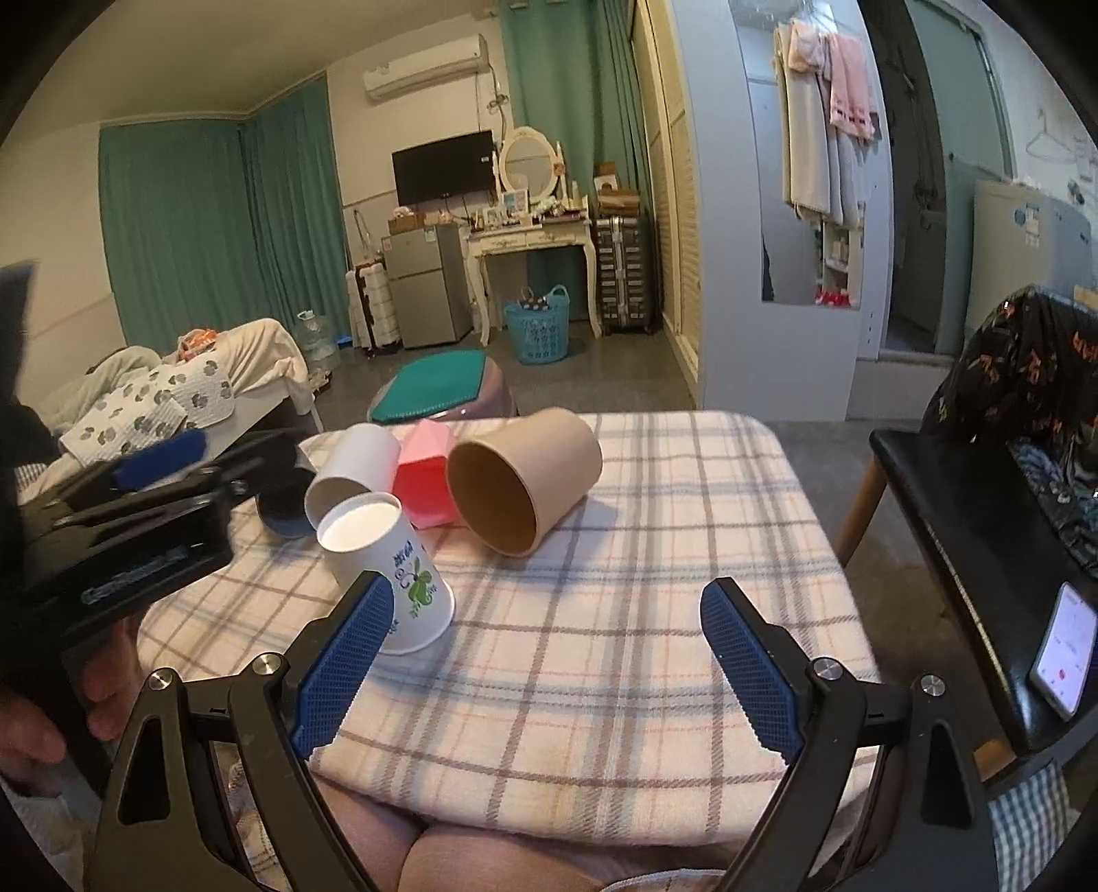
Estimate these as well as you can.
Which side of the white cup at [368, 531] would you tap to send it away from the middle of the picture, left or right?

right

If both were the same real size, which would look bigger in the photo: the brown cup at [489, 475] or the white cup at [368, 531]?

the white cup

Moving straight at a fixed speed, which of the brown cup at [489, 475] or the white cup at [368, 531] would take the camera fewer seconds to touch?

the white cup

